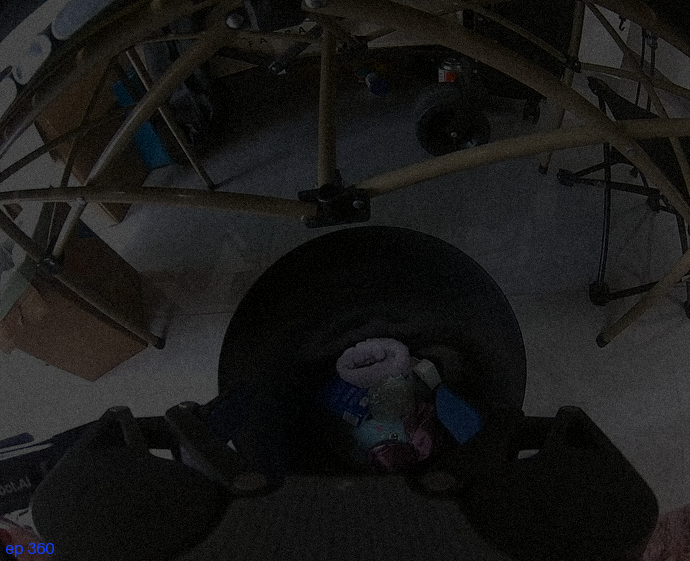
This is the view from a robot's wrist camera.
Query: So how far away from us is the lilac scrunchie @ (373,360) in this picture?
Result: 439 millimetres.
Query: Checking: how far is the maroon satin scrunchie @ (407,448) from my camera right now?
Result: 366 millimetres.
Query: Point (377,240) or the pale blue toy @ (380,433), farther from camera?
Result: The pale blue toy @ (380,433).
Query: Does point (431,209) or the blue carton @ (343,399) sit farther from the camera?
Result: Point (431,209).
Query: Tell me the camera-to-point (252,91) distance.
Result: 988 millimetres.
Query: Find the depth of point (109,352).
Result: 519 millimetres.
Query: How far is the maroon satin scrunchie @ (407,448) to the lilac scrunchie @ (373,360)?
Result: 130 millimetres.
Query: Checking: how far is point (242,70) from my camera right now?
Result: 534 millimetres.
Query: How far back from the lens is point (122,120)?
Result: 656 millimetres.
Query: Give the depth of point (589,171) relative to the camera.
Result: 537 millimetres.
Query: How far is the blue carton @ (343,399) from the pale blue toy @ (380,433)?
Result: 70 millimetres.
